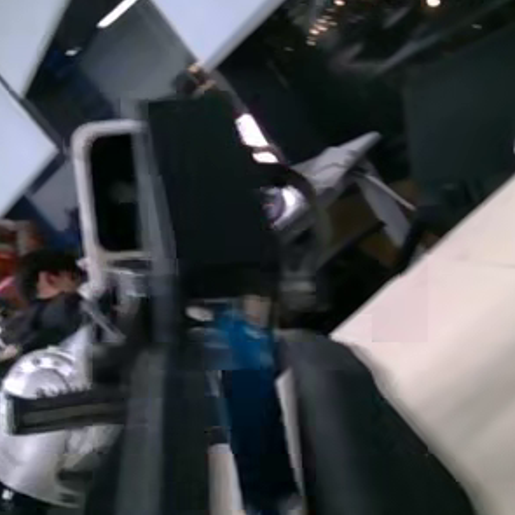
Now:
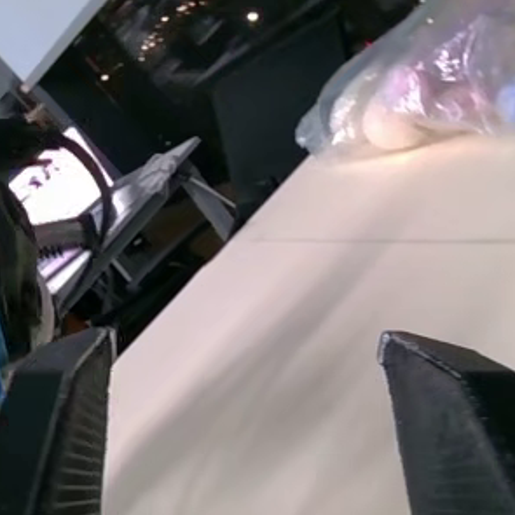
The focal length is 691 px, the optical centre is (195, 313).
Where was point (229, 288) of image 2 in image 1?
[425, 309]
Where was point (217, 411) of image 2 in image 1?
hidden
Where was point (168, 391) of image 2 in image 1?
hidden
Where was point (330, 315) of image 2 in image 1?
out of view
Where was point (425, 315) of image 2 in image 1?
out of view
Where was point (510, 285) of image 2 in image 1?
out of view
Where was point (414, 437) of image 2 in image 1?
on the gripper
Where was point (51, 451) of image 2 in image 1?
on the gripper
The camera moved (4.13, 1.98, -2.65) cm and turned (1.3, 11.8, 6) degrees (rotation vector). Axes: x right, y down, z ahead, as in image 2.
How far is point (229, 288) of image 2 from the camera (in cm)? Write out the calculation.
Same point in image 1: (425, 309)
Lens distortion: small
Without the rotation = (425, 309) rotated by (-1.3, -11.8, -6) degrees = (275, 309)
Parallax in x = 275 − 229 = 46 px
Pixels from centre = 275 − 195 = 80 px
Depth = (focal length × move right − pixels from centre × move ahead) ÷ parallax = (691 × 4.13 − 80 × (-2.65)) ÷ 46 = (2853.83 − (-212)) ÷ 46 = 3065.83 ÷ 46 = 66.6 cm
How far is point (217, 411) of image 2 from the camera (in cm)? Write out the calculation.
Same point in image 1: hidden, so can't triangulate
Depth ≈ 48.4 cm
